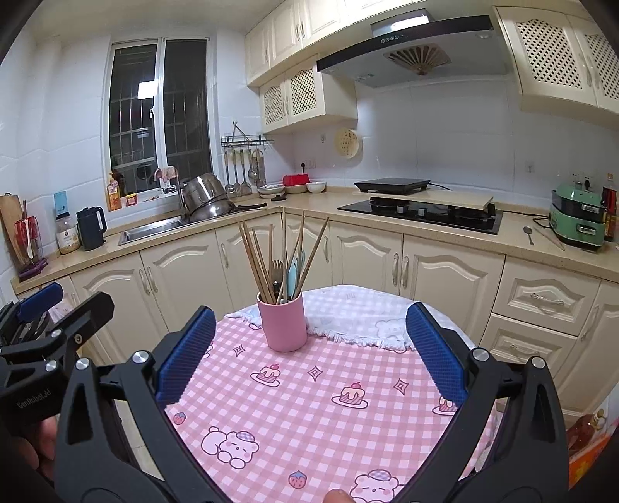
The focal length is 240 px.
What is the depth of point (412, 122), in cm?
122.6
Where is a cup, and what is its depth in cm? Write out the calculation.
Location: (284, 327)
Opposite edges: (262, 324), (305, 318)
Size in the image = sqrt((305 - 262)**2 + (324 - 318)**2) = 43 px
Real size ~ 7.8 cm
Depth = focal length * real size / size in the image = 240 * 7.8 / 43 = 43.5 cm
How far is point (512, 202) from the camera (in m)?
0.91
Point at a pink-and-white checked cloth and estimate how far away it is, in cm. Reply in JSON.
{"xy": [319, 418], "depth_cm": 26.8}
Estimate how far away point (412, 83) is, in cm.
112.0
